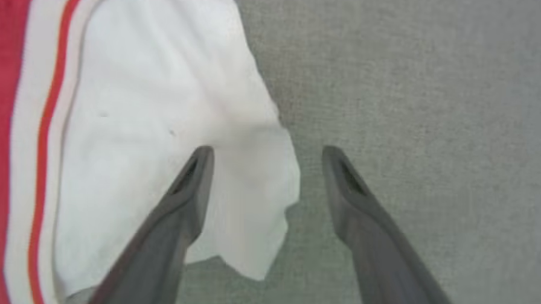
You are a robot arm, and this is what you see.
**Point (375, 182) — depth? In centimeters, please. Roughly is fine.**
15 centimeters.

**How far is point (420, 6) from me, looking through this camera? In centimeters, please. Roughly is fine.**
15 centimeters.

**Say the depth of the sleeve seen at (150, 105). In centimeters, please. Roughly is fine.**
11 centimeters.

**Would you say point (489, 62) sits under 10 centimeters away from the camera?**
No.

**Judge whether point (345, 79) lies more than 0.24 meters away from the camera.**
No.

